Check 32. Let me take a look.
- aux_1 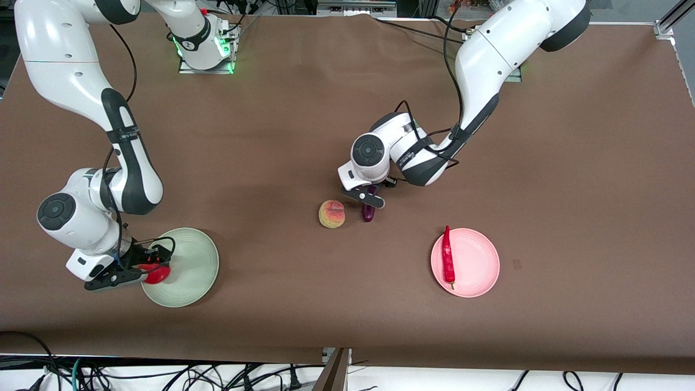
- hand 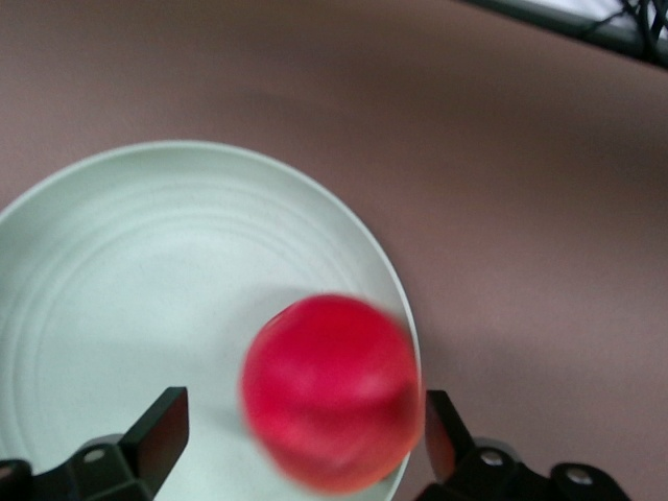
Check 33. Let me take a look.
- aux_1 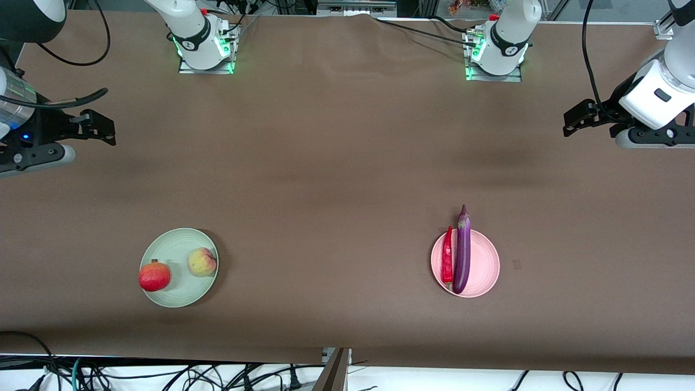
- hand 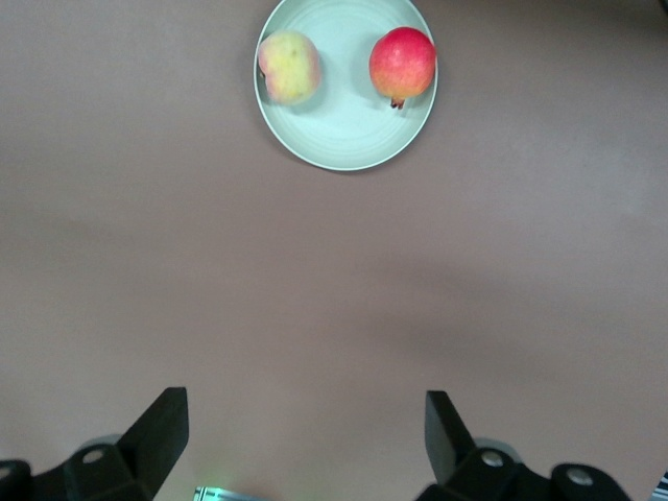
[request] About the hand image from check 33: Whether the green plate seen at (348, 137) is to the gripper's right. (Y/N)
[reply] Y
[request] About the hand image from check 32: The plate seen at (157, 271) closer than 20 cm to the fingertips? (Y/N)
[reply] Y
